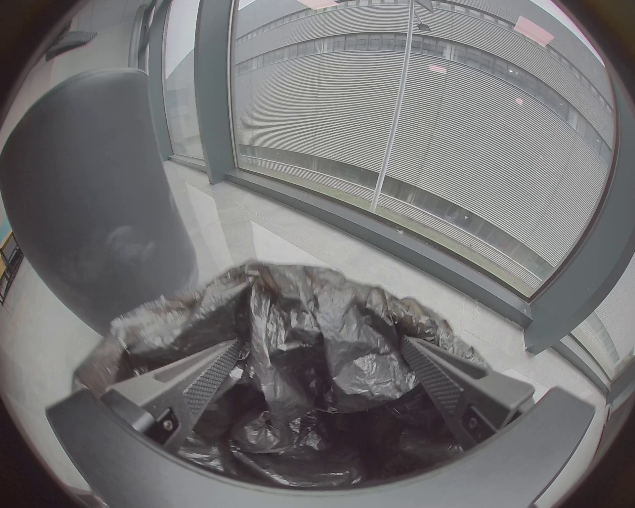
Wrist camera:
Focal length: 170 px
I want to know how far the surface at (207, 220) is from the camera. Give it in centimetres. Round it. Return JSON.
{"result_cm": 54}

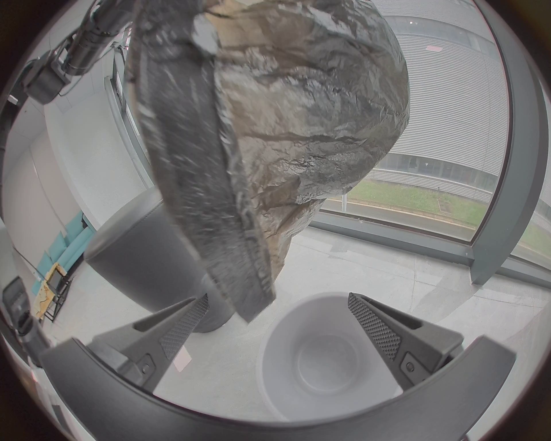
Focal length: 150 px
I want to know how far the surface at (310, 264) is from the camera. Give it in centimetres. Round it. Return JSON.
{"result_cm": 56}

